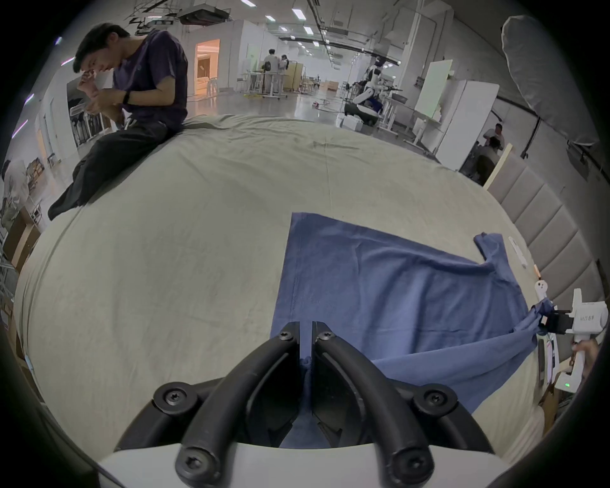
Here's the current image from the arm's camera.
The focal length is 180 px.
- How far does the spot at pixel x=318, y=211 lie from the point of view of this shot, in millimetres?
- I'd say 287 millimetres.
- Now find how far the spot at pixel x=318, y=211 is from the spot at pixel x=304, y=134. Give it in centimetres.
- Close to 40.4 centimetres.
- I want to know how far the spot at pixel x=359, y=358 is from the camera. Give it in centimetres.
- 6.6 centimetres or so.
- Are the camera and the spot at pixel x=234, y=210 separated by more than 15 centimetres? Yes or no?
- yes
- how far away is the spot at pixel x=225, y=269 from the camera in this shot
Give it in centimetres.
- Around 19.7 centimetres.
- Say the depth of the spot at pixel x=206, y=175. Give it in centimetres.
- That's 31.3 centimetres.
